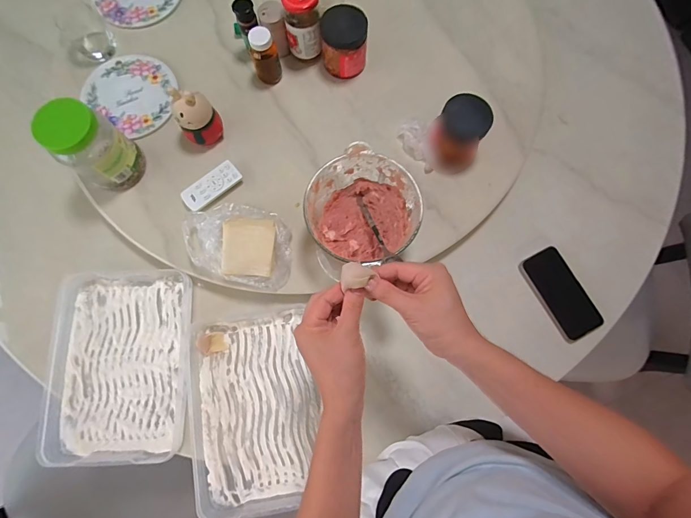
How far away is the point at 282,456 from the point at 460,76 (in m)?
0.756

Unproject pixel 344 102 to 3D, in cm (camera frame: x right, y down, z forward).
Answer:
(-0.1, -30.2, 67.3)

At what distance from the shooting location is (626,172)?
2.289ft

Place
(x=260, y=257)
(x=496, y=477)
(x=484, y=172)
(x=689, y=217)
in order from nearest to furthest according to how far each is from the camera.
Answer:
(x=496, y=477) → (x=260, y=257) → (x=484, y=172) → (x=689, y=217)

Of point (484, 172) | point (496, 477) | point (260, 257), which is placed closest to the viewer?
point (496, 477)

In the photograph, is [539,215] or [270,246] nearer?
[270,246]

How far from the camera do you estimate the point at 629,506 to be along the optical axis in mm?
294

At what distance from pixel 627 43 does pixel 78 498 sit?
5.390 feet

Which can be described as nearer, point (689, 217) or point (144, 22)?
point (144, 22)

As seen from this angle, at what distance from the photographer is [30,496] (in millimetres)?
841

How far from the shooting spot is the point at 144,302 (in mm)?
629

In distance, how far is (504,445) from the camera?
413 mm

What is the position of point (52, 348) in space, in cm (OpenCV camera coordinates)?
(-51.1, 15.7, 60.9)

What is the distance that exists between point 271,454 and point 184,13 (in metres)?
0.867

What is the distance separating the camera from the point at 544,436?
332 mm

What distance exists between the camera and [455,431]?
46.5cm

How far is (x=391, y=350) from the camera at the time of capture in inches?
24.20

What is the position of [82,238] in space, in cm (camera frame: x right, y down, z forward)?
(-50.6, -3.9, 67.1)

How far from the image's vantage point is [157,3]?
71.5cm

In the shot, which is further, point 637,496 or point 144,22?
point 144,22

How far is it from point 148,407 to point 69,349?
0.582 ft

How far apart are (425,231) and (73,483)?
3.391 ft

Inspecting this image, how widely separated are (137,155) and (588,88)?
2.898 ft
